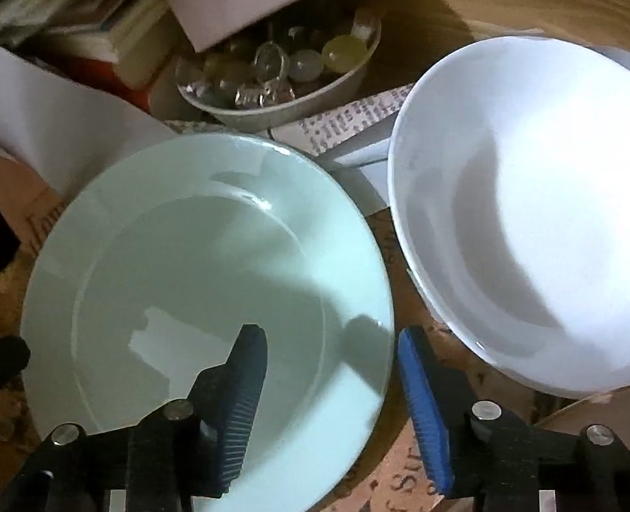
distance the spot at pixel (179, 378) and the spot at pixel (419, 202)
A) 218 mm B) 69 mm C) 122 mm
C)
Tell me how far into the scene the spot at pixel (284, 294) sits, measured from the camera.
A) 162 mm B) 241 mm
A)
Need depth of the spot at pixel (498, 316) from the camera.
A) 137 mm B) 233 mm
A)
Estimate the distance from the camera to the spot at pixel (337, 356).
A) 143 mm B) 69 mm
A)
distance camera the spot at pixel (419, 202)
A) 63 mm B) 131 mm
B)
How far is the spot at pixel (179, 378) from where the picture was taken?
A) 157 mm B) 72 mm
A)
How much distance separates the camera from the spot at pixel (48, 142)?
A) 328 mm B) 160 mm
B)
